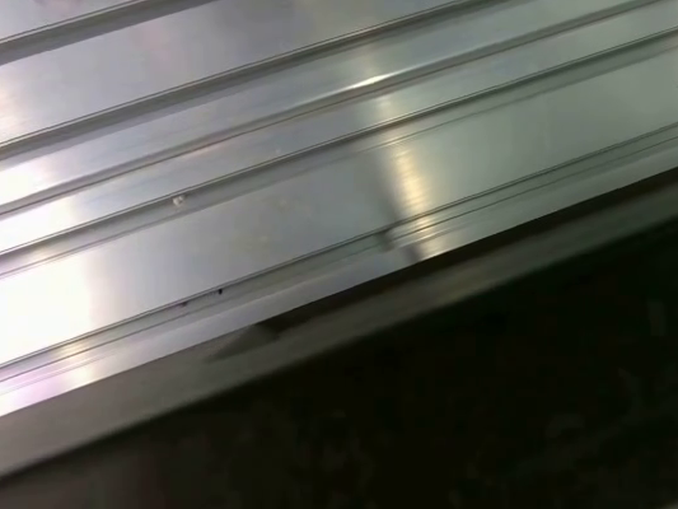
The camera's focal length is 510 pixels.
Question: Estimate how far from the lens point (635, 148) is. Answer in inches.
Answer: 9.5 inches.

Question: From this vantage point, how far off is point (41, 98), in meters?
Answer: 0.192 meters.

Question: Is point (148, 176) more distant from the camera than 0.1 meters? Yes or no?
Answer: Yes

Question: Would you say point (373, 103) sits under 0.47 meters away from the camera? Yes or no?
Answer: Yes

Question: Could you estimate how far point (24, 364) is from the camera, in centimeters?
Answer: Maybe 19.6 centimeters.

